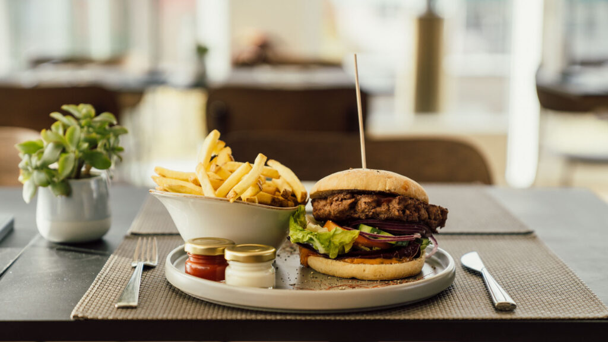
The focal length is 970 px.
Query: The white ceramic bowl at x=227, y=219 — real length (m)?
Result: 0.133
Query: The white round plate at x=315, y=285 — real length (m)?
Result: 0.237
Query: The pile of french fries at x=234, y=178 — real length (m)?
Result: 0.145
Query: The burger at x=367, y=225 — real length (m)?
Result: 0.142
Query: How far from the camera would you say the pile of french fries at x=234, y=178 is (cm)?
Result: 90.3
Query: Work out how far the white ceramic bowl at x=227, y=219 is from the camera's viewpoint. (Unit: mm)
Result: 902
